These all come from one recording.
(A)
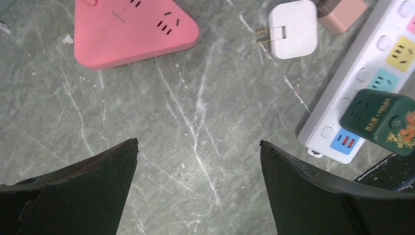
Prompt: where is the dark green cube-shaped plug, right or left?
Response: Right

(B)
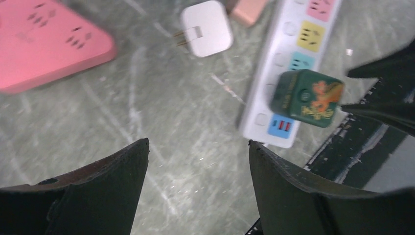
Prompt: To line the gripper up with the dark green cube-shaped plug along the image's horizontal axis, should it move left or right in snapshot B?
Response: Right

